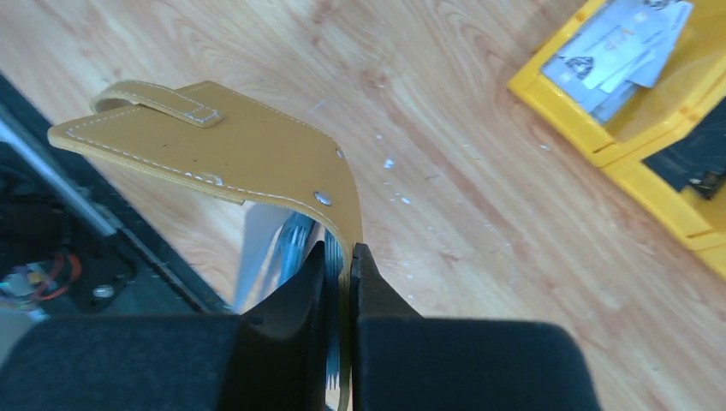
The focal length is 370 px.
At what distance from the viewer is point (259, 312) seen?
0.077 meters

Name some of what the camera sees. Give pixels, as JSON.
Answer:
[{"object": "credit cards", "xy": [260, 247]}]

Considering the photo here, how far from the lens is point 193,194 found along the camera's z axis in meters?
0.384

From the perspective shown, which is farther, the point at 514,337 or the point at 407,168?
the point at 407,168

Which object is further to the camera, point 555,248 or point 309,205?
point 555,248

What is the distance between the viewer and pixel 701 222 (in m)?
0.332

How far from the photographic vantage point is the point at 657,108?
0.317m

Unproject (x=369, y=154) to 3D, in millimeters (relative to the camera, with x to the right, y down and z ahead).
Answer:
(10, -50, 378)

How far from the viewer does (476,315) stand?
1.266ft

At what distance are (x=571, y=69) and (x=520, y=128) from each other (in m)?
0.068

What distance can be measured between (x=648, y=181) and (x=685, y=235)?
2.74 inches

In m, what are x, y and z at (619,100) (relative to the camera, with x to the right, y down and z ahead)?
(0.252, -0.100, 0.354)

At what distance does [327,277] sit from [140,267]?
36.1 cm

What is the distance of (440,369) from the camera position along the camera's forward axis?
0.101 ft

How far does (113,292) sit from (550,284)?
0.459m

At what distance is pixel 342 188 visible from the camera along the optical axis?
14.0 centimetres

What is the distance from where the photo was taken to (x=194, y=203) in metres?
0.384

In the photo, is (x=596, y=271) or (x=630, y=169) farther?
(x=596, y=271)
